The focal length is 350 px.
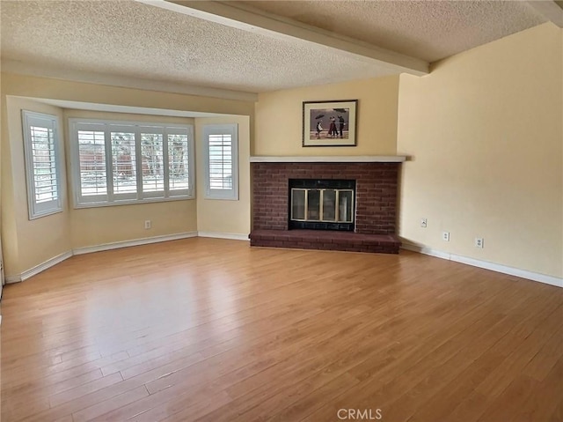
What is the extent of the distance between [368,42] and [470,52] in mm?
1452

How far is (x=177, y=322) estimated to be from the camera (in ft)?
9.55

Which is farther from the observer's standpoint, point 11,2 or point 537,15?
point 537,15

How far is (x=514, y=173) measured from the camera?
3.87 m

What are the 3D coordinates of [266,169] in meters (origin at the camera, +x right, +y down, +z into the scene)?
(-0.25, -0.67, 5.61)

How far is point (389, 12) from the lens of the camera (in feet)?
9.65

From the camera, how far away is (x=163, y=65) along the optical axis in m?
4.04

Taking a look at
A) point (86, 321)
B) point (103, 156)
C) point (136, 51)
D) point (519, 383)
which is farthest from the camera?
point (103, 156)

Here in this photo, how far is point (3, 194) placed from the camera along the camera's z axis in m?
3.70

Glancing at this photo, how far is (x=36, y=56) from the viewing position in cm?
360

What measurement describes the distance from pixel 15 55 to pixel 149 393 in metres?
3.65

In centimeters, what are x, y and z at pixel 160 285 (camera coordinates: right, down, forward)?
(-130, 80, 374)

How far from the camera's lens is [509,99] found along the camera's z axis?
3.84 meters

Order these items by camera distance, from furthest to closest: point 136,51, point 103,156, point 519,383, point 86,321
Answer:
1. point 103,156
2. point 136,51
3. point 86,321
4. point 519,383

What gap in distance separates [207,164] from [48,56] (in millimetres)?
2664

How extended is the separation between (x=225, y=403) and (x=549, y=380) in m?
1.95

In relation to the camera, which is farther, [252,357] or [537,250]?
[537,250]

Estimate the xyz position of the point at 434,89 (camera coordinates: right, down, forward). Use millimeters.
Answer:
(1998, -1589, 4555)

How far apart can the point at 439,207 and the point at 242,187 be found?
2974mm

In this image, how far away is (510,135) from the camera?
12.7 ft

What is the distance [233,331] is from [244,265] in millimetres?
1711

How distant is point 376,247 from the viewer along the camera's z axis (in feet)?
16.2

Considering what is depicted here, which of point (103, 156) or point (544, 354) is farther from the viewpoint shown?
point (103, 156)
